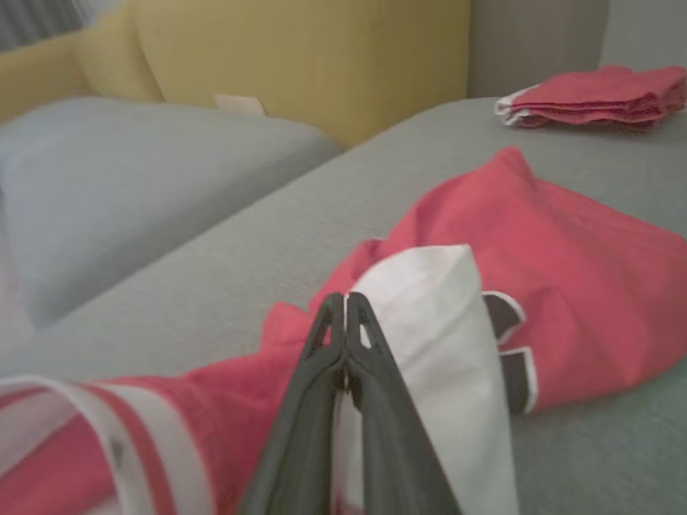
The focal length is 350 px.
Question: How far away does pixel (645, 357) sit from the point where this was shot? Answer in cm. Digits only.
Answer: 14.9

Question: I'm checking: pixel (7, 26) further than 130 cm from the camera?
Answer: yes

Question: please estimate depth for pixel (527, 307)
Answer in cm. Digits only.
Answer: 15.6

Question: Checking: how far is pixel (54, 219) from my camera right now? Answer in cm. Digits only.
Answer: 52.0

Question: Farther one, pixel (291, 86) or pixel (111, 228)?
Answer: pixel (291, 86)

